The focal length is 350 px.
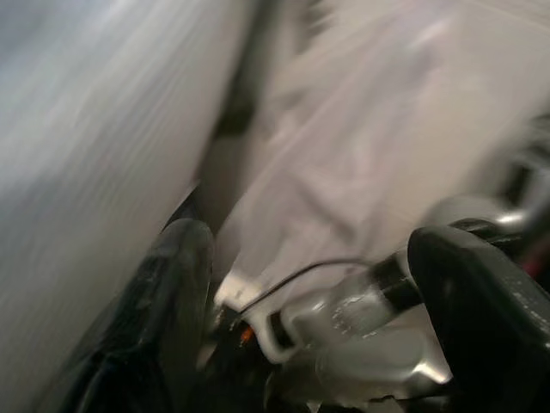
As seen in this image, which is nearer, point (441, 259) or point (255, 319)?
point (441, 259)

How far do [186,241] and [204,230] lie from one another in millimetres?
13

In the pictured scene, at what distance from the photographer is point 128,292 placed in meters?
0.063

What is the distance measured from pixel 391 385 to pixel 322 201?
0.208 metres

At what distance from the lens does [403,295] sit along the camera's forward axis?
321 mm

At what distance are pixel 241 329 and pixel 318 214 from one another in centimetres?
16.1

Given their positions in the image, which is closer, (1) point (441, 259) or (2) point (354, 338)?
(1) point (441, 259)

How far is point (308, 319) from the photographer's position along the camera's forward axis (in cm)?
37.6

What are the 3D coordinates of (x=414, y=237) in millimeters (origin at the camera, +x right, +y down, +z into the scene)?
(38, 9, 98)

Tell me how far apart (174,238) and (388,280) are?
289mm

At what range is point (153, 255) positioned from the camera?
0.241ft

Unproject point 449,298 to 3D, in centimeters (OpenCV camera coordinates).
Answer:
(3.8, 2.1, 7.9)

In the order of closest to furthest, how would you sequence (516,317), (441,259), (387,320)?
(516,317), (441,259), (387,320)

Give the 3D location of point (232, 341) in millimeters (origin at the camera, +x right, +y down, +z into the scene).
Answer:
(-52, 152, 395)

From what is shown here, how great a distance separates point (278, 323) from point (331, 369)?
0.242 feet

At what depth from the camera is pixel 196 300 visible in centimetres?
8.0

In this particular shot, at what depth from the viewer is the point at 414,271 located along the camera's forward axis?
0.326ft

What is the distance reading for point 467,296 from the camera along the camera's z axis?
2.79 inches

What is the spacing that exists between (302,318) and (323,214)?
12.5 centimetres

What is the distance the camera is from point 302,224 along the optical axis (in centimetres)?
43.2

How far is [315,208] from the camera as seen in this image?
428mm

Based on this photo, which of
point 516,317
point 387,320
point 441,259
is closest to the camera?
point 516,317
